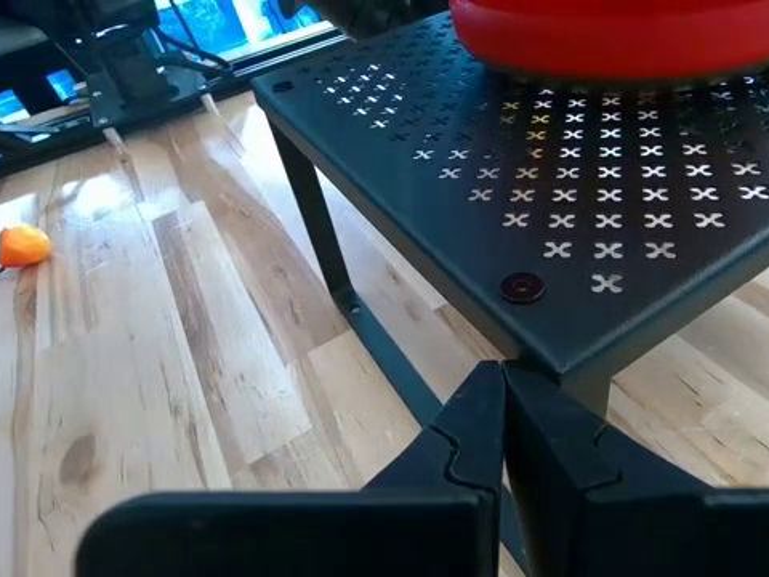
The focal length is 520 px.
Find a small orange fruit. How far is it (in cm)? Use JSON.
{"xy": [23, 250], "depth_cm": 38.9}
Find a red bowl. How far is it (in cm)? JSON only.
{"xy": [606, 40], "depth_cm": 15.0}
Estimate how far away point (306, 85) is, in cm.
22.3
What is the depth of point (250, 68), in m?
0.636
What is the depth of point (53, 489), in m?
0.249
